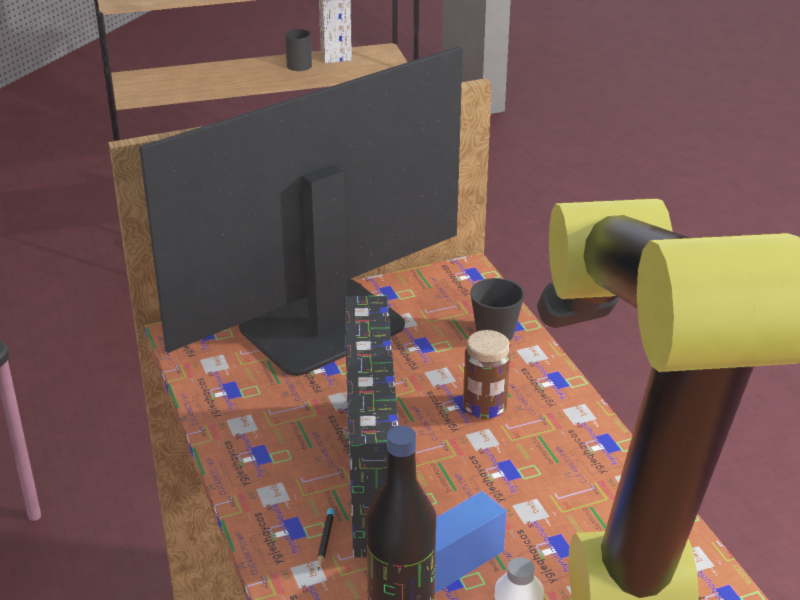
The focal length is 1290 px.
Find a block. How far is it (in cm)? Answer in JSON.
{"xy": [468, 538], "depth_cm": 154.0}
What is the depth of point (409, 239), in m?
2.021
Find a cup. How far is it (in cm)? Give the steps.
Pixel: (497, 305)
Opposite edges: (471, 299), (519, 312)
Span in the image = √((519 − 471)² + (312 − 299)²) = 50 px
Physical span ≈ 7.5 cm
Depth = focal length × physical span / span in the image = 1290 × 7.5 / 50 = 193.5 cm
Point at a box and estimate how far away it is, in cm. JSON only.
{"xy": [368, 404], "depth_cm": 155.0}
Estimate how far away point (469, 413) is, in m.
1.817
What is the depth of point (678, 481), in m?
1.200
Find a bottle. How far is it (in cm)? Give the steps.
Pixel: (401, 528)
Opposite edges: (367, 513), (435, 513)
Span in the image = 435 − 367 = 68 px
Physical span ≈ 7.3 cm
Depth = focal length × physical span / span in the image = 1290 × 7.3 / 68 = 138.5 cm
